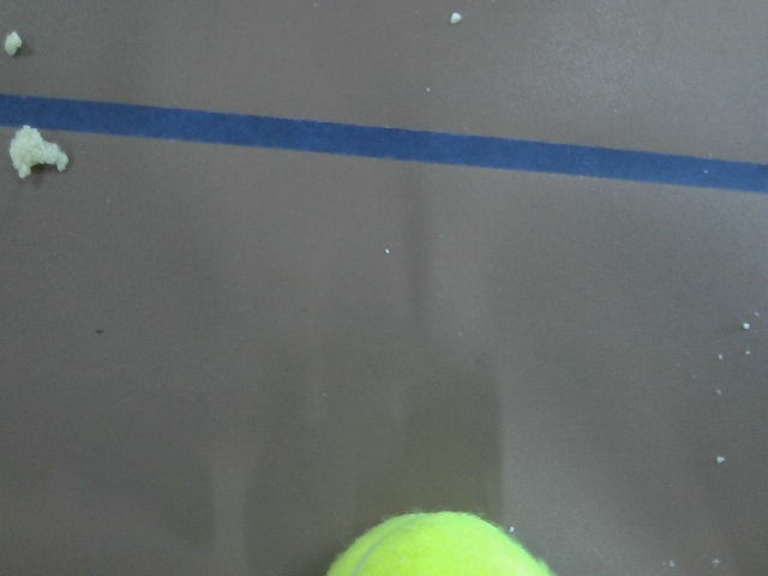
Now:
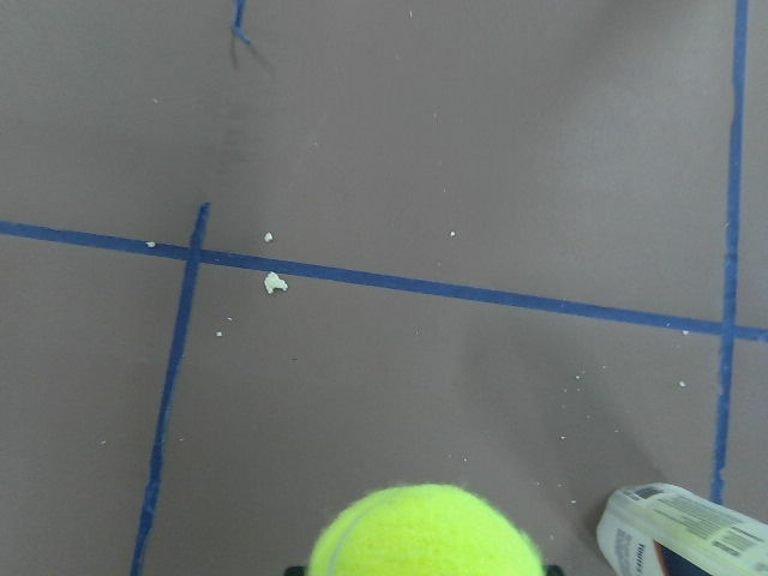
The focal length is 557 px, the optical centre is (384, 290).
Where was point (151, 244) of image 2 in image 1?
out of view
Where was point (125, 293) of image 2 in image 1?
out of view
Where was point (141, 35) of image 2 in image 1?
out of view
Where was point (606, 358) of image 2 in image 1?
out of view
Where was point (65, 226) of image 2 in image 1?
out of view
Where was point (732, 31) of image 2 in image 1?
out of view
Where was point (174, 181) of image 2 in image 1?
out of view
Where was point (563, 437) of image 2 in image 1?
[704, 476]
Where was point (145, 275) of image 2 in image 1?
out of view
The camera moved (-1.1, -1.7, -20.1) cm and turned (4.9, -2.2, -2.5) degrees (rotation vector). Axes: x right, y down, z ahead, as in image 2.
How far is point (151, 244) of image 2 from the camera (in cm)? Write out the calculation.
In image 1: out of view, so can't triangulate
Depth ≈ 37.8 cm
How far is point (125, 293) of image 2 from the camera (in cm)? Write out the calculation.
In image 1: out of view, so can't triangulate
Depth ≈ 37.4 cm
